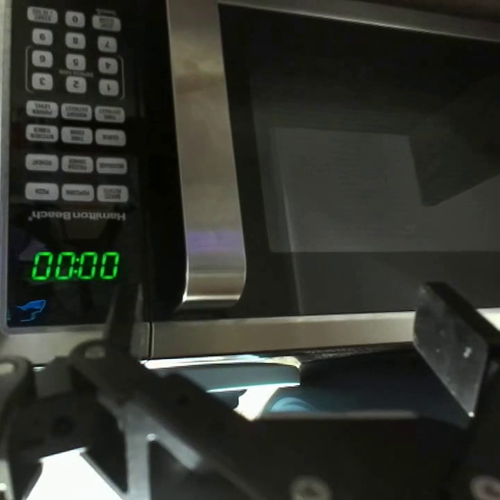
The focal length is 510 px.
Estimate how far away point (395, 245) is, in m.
0.327
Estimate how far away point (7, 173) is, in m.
0.269
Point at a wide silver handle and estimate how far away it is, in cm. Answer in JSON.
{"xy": [209, 188], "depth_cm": 25.9}
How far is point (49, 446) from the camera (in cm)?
11.2
